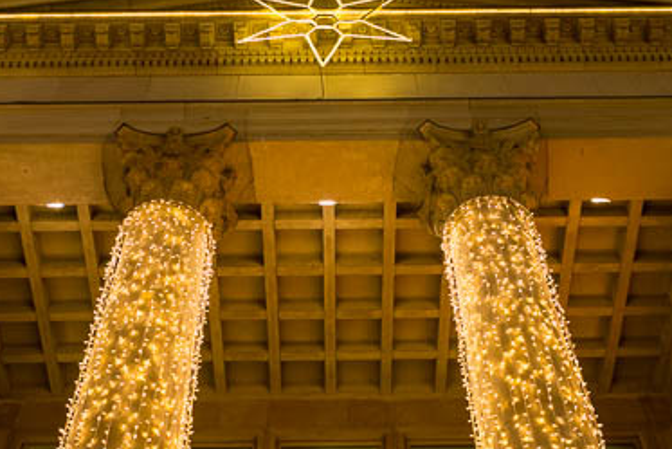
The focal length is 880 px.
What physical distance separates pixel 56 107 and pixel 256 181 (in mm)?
4244

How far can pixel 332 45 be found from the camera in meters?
19.0

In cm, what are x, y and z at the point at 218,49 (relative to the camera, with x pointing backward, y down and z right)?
(-1893, -375, -252)

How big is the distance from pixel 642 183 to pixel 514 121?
268 centimetres

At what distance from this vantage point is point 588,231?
19.1 meters

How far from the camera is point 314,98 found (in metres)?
17.6

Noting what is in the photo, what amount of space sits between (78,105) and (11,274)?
167 inches

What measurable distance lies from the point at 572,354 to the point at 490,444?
211cm

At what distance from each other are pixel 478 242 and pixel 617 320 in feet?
23.8

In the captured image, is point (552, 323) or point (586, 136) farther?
point (586, 136)

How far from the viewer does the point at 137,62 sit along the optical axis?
18833mm

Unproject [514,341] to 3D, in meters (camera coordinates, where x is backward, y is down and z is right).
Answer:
(-12.29, 1.62, 2.46)

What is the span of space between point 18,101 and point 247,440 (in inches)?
348

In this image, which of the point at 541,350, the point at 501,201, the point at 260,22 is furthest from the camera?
the point at 260,22

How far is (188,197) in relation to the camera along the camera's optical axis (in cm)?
1512

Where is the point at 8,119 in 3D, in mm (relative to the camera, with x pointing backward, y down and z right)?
(-16797, -2001, -6278)

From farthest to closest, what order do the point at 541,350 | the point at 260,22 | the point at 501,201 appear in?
1. the point at 260,22
2. the point at 501,201
3. the point at 541,350

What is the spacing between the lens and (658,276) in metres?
19.6

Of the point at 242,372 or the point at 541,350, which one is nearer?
the point at 541,350

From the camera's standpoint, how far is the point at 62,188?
1692cm

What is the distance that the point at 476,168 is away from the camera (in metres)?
15.6

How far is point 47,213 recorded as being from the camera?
1837 centimetres

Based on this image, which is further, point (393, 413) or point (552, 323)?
point (393, 413)
